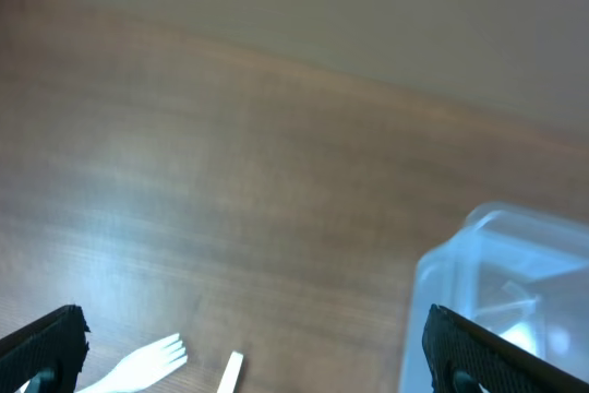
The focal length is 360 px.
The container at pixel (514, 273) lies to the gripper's right.
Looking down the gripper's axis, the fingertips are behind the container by 0.183 m.
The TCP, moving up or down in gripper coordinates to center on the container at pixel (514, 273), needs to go 0.128 m down.
